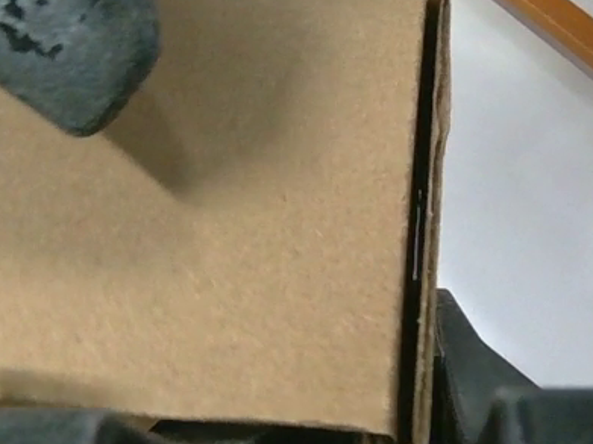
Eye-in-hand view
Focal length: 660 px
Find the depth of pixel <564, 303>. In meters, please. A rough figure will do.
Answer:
0.25 meters.
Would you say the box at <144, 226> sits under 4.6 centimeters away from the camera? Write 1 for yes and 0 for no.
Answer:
0
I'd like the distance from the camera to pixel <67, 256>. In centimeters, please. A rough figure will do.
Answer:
7 centimeters.
